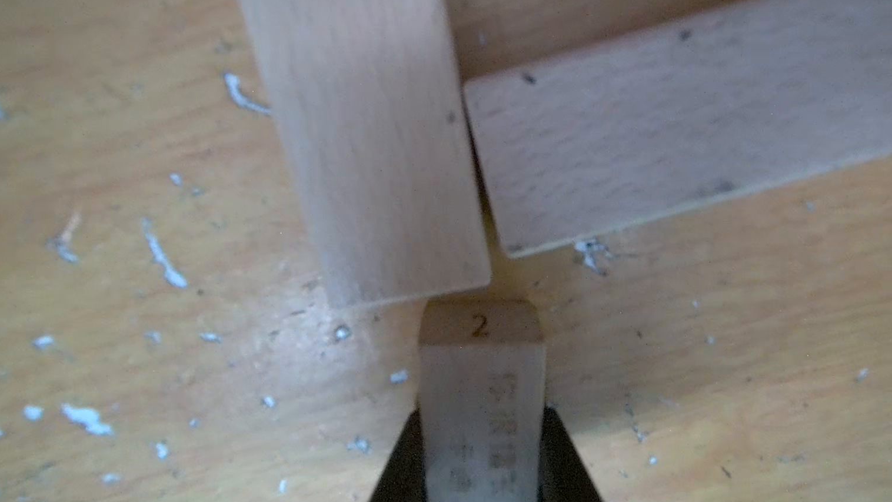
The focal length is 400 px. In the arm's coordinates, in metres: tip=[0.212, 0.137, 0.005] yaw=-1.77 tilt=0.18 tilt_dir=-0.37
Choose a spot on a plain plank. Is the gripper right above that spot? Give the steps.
Plain plank: at (482, 346)
Spot straight below the gripper: (474, 432)
Offset right in the image ≈ 0.001 m
Offset up in the image ≈ 0.032 m
Image right, in the arm's axes = (cos(yaw), sin(yaw)) = (cos(-1.77), sin(-1.77)) = (-0.198, -0.980)
Image up, in the arm's axes = (-sin(yaw), cos(yaw)) = (0.980, -0.198)
Move = offset right · image right + offset up · image up = 0.001 · (-0.198, -0.980) + 0.032 · (0.980, -0.198) = (0.031, -0.007) m
New position = tip + move = (0.212, 0.137) + (0.031, -0.007) = (0.243, 0.130) m
Length of the move = √(0.031² + (-0.007)²) = 0.032 m
Lined up (within 0.02 m)? 0.032 ≥ 0.02, so no
